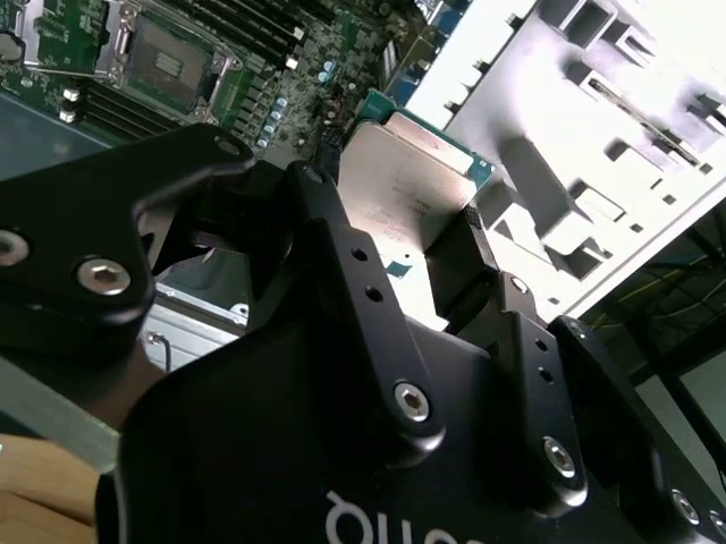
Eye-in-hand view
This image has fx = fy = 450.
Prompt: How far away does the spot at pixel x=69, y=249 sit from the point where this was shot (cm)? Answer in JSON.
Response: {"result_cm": 6.4}

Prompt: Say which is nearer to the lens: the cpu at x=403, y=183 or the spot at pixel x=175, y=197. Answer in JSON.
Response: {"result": "spot at pixel x=175, y=197"}

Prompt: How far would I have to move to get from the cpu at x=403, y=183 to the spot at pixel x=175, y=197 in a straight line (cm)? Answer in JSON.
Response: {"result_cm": 7.5}

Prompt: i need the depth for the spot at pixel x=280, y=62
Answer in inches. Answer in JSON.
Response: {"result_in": 14.0}

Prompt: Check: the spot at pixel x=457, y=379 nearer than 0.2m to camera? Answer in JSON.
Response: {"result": true}

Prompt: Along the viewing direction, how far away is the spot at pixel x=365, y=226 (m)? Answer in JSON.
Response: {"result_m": 0.152}

